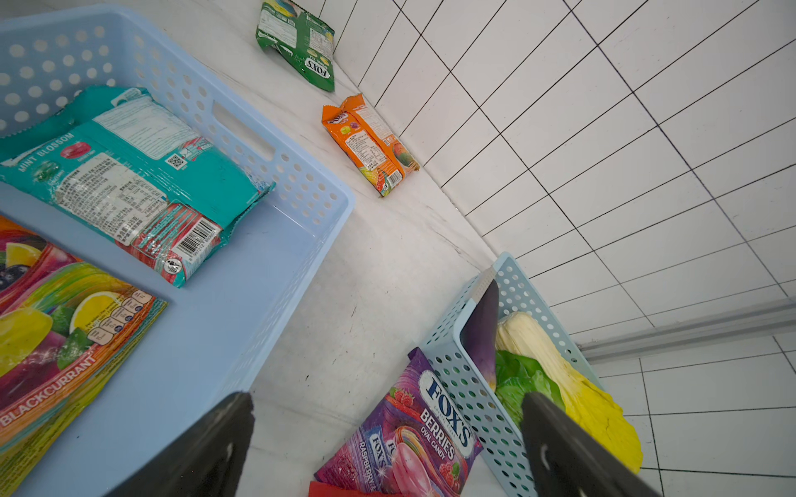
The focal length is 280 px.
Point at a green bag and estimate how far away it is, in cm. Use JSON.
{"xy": [291, 30], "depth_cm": 47.6}
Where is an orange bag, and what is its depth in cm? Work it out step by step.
Pixel: (379, 156)
Opposite edges: (340, 107), (400, 180)
Apparent size = √((400 - 340)² + (180 - 107)²) = 94 px
True size ≈ 14.8 cm
Depth = focal length · true size / apparent size = 280 · 14.8 / 94 = 44.1 cm
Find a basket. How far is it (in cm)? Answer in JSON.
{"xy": [504, 454], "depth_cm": 31.4}
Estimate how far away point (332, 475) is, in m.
0.242
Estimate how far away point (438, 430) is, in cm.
29.7
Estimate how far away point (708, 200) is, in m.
0.399
